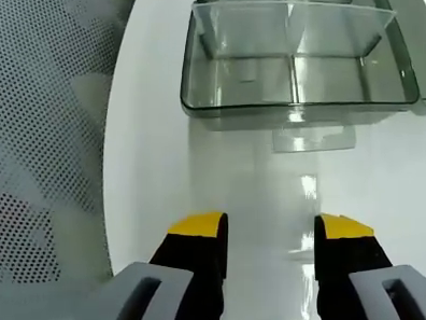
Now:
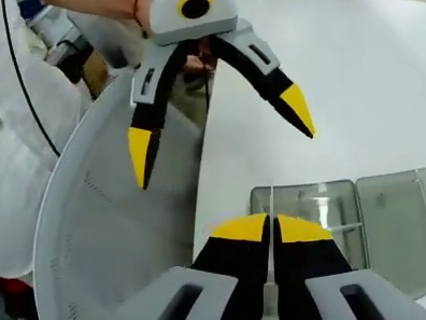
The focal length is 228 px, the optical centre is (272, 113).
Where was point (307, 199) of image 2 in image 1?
out of view
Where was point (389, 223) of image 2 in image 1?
out of view
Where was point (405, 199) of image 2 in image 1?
out of view
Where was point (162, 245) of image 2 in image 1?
[86, 36]
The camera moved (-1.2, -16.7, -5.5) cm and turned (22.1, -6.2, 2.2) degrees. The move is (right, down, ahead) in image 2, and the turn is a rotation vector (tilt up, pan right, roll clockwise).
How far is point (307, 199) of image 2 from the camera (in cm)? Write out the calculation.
Same point in image 1: out of view, so can't triangulate
Estimated depth ≈ 26.9 cm
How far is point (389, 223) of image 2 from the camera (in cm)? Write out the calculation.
Same point in image 1: out of view, so can't triangulate
Estimated depth ≈ 21.5 cm
